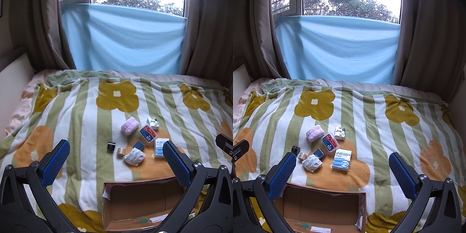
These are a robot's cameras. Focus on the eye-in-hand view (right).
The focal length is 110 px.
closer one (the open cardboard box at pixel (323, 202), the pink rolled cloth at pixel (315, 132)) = the open cardboard box
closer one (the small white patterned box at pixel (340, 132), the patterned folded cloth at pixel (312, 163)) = the patterned folded cloth
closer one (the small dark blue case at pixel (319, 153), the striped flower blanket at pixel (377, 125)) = the small dark blue case
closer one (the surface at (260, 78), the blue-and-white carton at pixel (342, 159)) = the blue-and-white carton at pixel (342, 159)
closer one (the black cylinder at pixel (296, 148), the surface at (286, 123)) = the black cylinder at pixel (296, 148)
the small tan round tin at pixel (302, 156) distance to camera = 42.8cm
